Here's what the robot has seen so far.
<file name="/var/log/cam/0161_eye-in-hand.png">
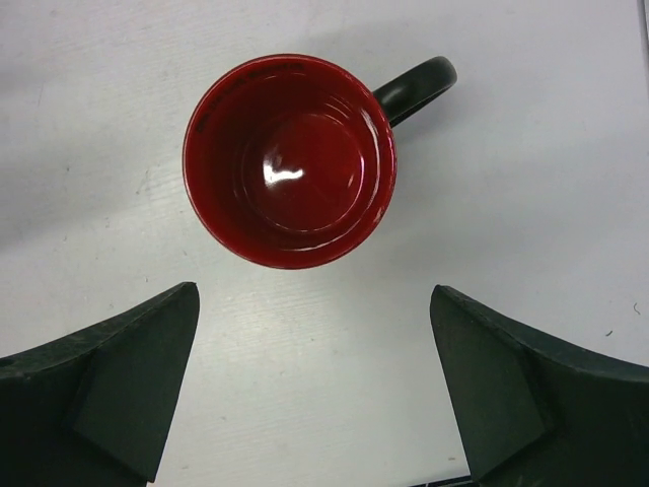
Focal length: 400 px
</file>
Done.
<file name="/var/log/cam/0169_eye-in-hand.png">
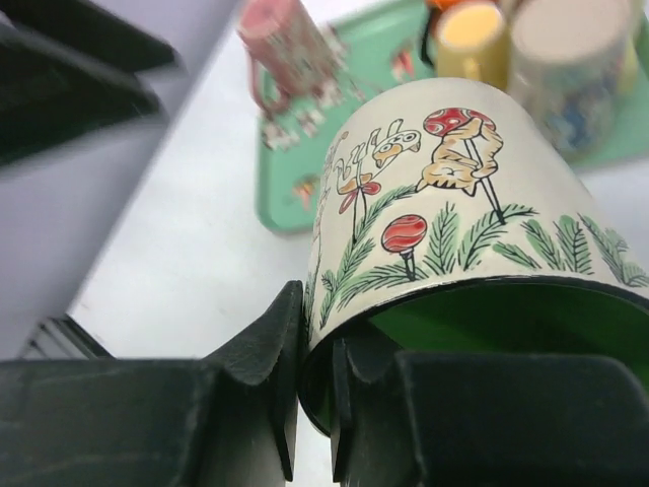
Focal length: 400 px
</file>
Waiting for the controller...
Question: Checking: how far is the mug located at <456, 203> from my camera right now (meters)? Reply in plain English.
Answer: The camera is 0.09 meters from the mug located at <456, 203>.

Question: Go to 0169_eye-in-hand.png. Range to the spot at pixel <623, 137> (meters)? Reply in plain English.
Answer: Maybe 0.37 meters.

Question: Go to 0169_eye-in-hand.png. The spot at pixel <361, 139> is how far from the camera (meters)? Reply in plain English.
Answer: About 0.14 meters from the camera.

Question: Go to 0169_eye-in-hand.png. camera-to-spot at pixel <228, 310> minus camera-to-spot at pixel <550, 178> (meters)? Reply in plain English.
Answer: 0.40 meters.

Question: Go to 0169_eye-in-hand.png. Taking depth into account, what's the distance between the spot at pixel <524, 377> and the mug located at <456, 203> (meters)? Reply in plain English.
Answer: Best guess: 0.07 meters.

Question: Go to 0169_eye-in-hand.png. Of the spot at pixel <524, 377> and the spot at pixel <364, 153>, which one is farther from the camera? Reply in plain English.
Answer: That would be the spot at pixel <364, 153>.

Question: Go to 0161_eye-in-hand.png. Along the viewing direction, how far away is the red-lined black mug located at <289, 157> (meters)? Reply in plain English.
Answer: The camera is 0.29 meters from the red-lined black mug located at <289, 157>.

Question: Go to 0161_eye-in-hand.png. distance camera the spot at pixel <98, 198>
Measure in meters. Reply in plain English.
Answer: It's roughly 0.31 meters from the lens.

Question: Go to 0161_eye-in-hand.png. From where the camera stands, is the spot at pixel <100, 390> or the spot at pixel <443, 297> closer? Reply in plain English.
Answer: That's the spot at pixel <100, 390>.

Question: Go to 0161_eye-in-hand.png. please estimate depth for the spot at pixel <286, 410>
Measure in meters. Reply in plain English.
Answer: Maybe 0.33 meters.

